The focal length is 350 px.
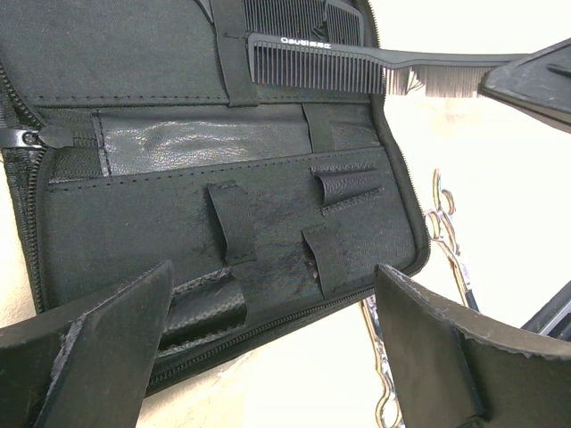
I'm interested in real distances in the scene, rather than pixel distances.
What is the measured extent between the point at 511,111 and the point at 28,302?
47.3cm

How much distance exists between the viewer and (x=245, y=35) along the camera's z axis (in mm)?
193

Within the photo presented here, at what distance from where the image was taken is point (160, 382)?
0.142 meters

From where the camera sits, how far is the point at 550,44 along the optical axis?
511mm

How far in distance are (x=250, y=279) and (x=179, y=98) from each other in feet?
0.309

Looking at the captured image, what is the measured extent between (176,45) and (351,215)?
13.2 centimetres

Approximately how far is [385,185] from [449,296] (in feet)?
0.386

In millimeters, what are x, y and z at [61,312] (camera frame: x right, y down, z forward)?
(-60, 25, 90)

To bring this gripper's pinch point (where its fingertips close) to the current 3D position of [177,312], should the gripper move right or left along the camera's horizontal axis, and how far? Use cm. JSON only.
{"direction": "left", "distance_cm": 3.9}

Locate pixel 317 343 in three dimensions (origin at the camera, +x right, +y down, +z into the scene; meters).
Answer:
(0.015, 0.074, 0.202)

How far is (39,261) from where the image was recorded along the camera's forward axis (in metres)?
0.127

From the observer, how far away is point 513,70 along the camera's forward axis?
0.211 m

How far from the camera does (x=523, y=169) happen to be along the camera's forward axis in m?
0.397

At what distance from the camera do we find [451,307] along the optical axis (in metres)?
0.096

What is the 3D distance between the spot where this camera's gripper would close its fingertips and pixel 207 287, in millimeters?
31

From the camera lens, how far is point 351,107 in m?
0.237

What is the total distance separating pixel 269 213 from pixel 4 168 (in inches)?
4.39

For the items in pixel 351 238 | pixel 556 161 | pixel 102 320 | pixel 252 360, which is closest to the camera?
pixel 102 320

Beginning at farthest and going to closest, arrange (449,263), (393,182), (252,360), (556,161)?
(556,161)
(449,263)
(393,182)
(252,360)

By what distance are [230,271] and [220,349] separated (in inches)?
1.38

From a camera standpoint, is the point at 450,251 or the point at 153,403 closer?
the point at 153,403

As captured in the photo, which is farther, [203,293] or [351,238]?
[351,238]

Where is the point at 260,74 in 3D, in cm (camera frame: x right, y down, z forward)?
(-1.8, -8.0, 19.6)

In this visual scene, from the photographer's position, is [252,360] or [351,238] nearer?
[252,360]

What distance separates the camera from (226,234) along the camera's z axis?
0.164 m

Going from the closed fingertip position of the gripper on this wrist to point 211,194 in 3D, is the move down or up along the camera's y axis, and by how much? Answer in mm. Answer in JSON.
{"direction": "up", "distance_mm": 35}

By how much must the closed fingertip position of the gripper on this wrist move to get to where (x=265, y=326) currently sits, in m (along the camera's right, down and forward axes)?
(-0.004, 0.028, 0.016)
